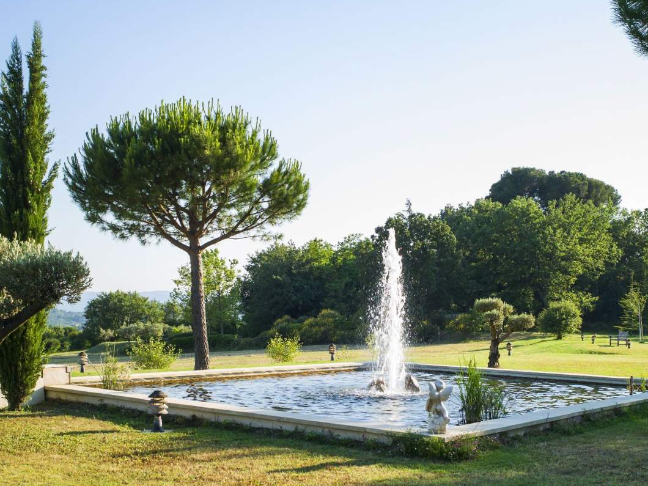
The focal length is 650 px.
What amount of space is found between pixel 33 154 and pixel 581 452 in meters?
9.43

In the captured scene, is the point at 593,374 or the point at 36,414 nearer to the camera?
the point at 36,414

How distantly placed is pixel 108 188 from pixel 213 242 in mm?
3209

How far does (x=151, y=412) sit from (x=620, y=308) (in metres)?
43.0

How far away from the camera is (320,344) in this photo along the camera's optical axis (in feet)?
117

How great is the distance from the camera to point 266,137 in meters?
19.5

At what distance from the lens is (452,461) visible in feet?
20.5

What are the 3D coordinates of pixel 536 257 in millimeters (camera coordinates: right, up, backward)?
(13511, -935, -40585)

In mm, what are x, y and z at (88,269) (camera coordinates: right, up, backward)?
(-1898, -221, -5331)

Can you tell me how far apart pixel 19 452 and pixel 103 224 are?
1310 centimetres

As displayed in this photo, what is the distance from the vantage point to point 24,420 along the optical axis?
30.4 ft

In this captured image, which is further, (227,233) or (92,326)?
(92,326)

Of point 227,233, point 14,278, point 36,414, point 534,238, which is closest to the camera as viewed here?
point 14,278

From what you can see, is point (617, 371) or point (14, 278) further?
point (617, 371)

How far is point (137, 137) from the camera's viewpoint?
18.3 metres

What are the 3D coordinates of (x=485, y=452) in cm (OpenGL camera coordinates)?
(168, -219, -661)

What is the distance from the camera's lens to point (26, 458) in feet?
22.0

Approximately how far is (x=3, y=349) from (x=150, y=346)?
6.50 metres

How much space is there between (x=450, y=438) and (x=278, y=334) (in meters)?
27.8

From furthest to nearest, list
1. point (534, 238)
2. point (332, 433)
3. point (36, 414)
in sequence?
point (534, 238), point (36, 414), point (332, 433)

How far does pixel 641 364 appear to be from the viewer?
18.2 metres

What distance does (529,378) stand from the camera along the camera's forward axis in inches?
544

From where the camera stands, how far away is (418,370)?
16.6 m
